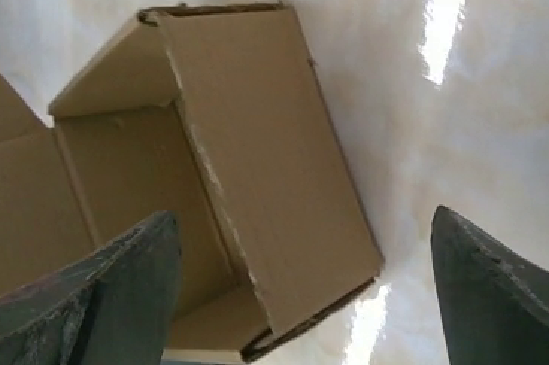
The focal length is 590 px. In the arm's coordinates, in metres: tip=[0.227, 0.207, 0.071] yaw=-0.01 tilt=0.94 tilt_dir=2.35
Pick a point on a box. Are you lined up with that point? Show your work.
Box: at (196, 119)
Spot straight below the gripper: (439, 170)
Offset right in the picture ≈ -0.052 m
Offset up in the picture ≈ 0.017 m
Picture right, in the arm's axes = (cos(yaw), sin(yaw)) = (cos(-0.01), sin(-0.01)) = (1.000, -0.010)
Picture up, in the arm's axes = (-sin(yaw), cos(yaw)) = (0.010, 1.000)
Move = offset right × picture right + offset up × picture up = -0.052 × (1.000, -0.010) + 0.017 × (0.010, 1.000) = (-0.052, 0.018) m
Goal = tip + move = (0.227, 0.207) + (-0.052, 0.018) = (0.175, 0.225) m
Length of the move = √((-0.052)² + 0.018²) = 0.055 m
Lined up (within 0.02 m)? 0.055 ≥ 0.02, so no
